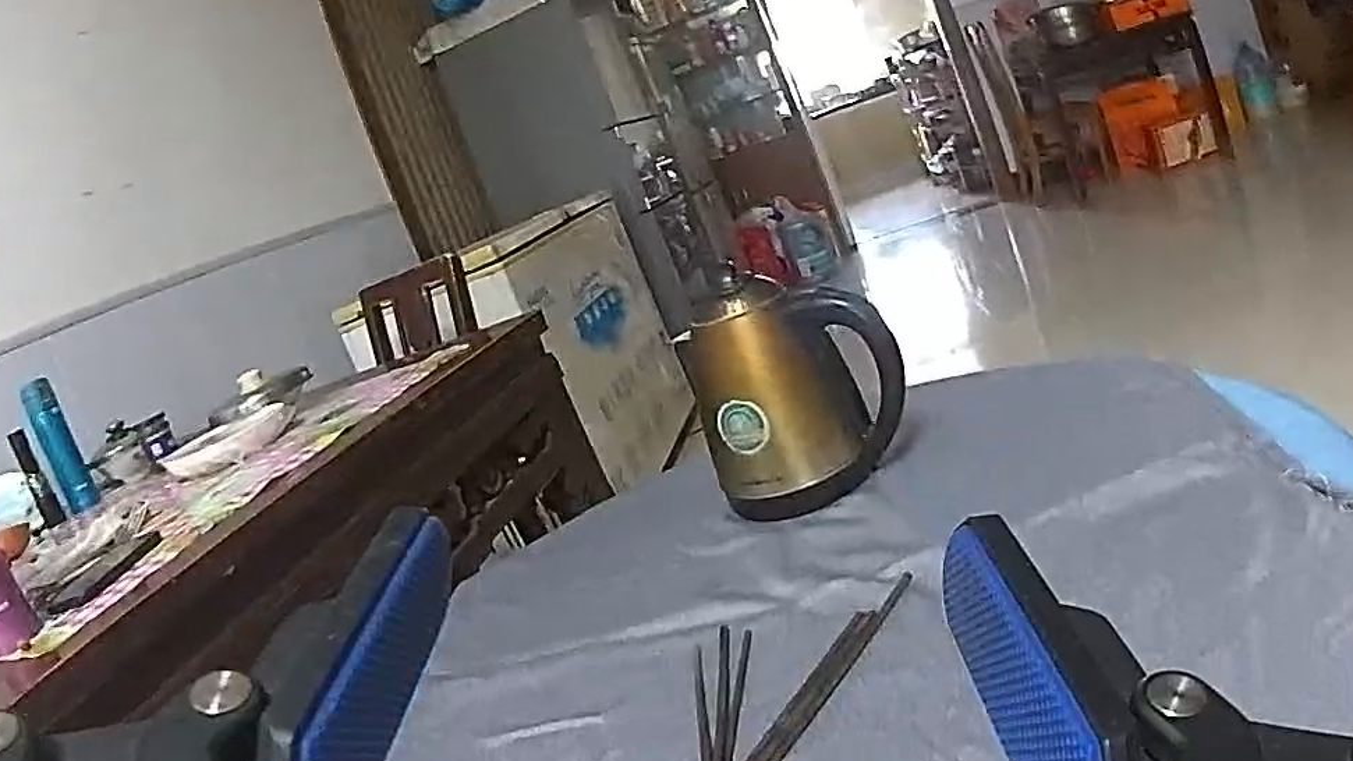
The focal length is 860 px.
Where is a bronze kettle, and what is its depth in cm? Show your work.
Location: (794, 438)
Opposite edges: (764, 280), (836, 498)
Size in pixels = sqrt((836 - 764)^2 + (498 - 280)^2) = 230 px
True size: about 21.2 cm
Depth = focal length * true size / size in pixels = 860 * 21.2 / 230 = 79.3 cm
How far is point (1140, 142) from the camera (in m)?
3.821
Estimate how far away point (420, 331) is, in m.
1.774
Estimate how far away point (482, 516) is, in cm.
102.3
